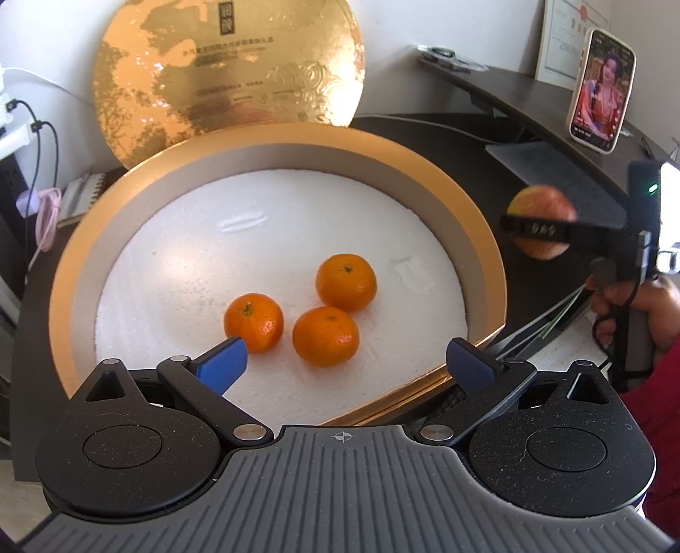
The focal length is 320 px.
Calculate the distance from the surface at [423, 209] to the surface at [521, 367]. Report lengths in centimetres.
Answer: 26
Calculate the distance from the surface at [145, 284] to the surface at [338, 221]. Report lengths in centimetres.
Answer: 21
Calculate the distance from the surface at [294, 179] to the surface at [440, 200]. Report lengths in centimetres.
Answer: 17
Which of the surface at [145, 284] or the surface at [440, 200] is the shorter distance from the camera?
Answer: surface at [145, 284]
